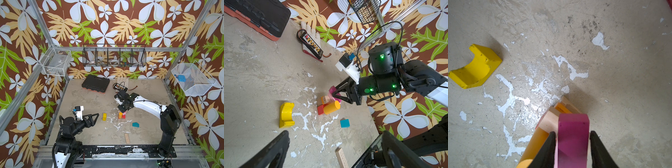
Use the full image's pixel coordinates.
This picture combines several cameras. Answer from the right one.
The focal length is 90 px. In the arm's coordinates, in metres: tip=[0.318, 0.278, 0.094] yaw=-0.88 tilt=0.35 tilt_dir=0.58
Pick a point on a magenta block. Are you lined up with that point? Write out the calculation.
Magenta block: pixel (572, 138)
Where the gripper would land: (571, 137)
Gap right in the image ≈ 0.002 m
Gap up in the image ≈ 0.004 m
Image right, in the arm's axes = (cos(yaw), sin(yaw)) = (cos(-0.88), sin(-0.88)) = (0.637, -0.771)
Image up, in the arm's axes = (-sin(yaw), cos(yaw)) = (0.771, 0.637)
Move = gap right · image right + gap up · image up = 0.002 · (0.637, -0.771) + 0.004 · (0.771, 0.637) = (0.004, 0.001) m
New position = tip + move = (0.318, 0.278) + (0.004, 0.001) = (0.322, 0.279) m
Distance to move = √(0.004² + 0.001²) = 0.004 m
Lined up (within 0.02 m)? 0.004 < 0.02, so yes
